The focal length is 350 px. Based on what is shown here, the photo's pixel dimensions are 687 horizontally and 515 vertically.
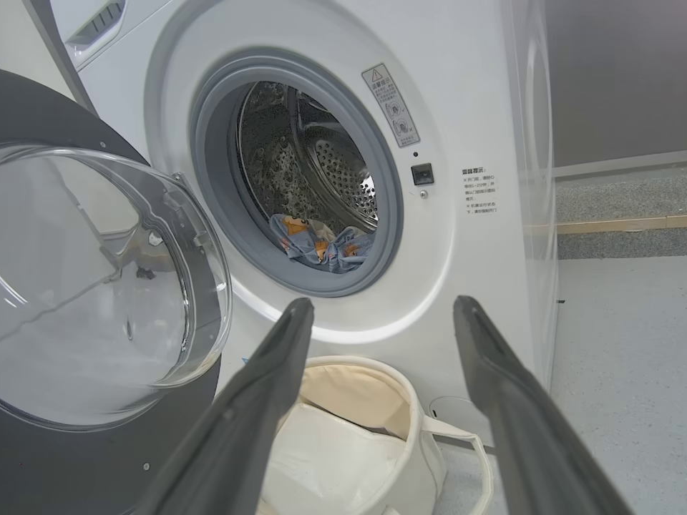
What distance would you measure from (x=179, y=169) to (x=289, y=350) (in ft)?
1.914

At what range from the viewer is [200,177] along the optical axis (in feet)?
1.863

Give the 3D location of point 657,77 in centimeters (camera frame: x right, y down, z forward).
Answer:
(91.2, -52.9, 90.0)

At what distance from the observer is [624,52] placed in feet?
2.990

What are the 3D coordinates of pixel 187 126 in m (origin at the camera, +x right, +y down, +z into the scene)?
(-0.221, -0.188, 0.524)

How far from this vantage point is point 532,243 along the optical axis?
1.222 ft

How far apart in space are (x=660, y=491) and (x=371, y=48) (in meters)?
0.669

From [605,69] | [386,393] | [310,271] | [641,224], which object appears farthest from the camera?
[605,69]

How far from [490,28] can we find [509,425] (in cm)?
30.7

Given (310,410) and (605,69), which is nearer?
(310,410)

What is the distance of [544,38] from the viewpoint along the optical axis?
1.655 feet

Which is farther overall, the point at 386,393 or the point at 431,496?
the point at 386,393

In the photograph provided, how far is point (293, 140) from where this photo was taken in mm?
778

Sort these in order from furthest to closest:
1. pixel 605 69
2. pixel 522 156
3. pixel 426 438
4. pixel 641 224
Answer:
1. pixel 605 69
2. pixel 641 224
3. pixel 426 438
4. pixel 522 156

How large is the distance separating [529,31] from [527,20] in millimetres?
26

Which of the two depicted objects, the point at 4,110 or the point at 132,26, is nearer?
the point at 4,110

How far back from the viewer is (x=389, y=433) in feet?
1.845

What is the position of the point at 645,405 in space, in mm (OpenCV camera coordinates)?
(506, 250, 527)

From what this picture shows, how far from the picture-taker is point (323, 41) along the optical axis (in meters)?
0.359

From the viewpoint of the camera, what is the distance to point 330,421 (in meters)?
0.604

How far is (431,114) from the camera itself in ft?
1.061

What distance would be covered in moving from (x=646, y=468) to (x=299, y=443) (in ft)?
1.716

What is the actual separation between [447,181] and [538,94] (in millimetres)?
218
